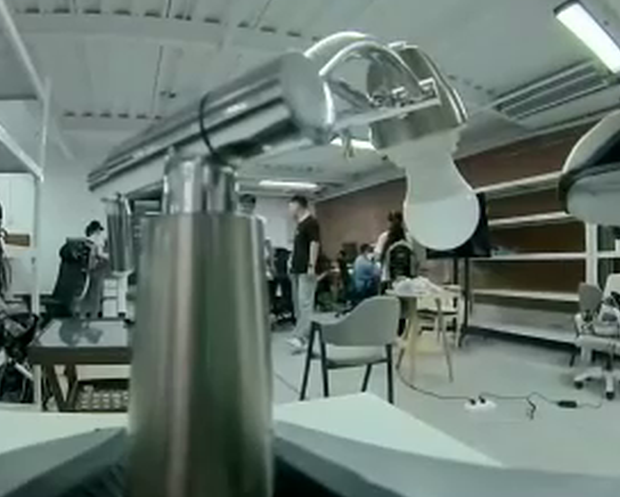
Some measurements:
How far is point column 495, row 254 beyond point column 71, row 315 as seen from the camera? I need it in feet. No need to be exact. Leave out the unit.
7
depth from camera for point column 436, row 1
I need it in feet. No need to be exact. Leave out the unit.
8
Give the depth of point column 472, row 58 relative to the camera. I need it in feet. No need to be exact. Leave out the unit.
11
